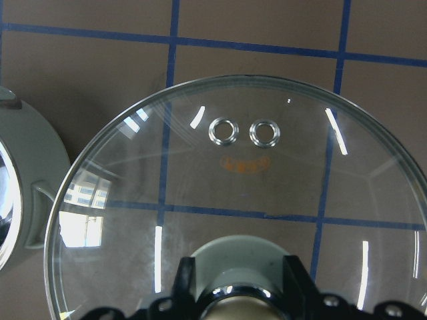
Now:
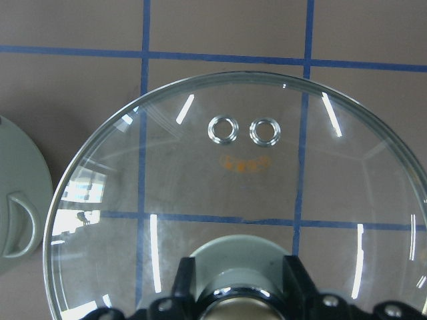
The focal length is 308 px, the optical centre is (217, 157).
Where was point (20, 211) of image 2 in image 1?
[44, 201]
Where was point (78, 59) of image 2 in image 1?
[102, 42]
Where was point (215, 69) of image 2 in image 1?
[245, 58]
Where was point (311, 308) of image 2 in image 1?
on the gripper
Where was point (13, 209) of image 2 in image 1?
[37, 198]
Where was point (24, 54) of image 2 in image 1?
[44, 34]
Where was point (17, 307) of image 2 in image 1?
[30, 297]
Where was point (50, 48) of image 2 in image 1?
[72, 29]
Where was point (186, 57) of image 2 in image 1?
[215, 45]
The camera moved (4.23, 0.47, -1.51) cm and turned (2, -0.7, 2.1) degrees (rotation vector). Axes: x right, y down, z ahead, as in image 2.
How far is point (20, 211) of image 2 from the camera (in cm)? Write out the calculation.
Same point in image 1: (44, 201)
Lens distortion: small
Without the rotation = (44, 201) rotated by (-2, 0.7, -2.1) degrees = (50, 218)
Shift in x = 50 − 20 = 30 px
Pixels from centre = 50 − 217 = -167 px
Depth = (focal length × move right − pixels from centre × move ahead) / shift = (308 × 4.23 − (-167) × (-1.51)) / 30 = (1302.84 − 252.17) / 30 = 1050.67 / 30 = 35.0 cm
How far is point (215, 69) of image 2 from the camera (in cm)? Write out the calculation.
Same point in image 1: (245, 58)
Lens distortion: small
Without the rotation = (245, 58) rotated by (-2, 0.7, -2.1) degrees = (245, 69)
Shift in x = 245 − 215 = 30 px
Pixels from centre = 245 − 217 = 28 px
Depth = (focal length × move right − pixels from centre × move ahead) / shift = (308 × 4.23 − 28 × (-1.51)) / 30 = (1302.84 − (-42.28)) / 30 = 1345.12 / 30 = 44.8 cm
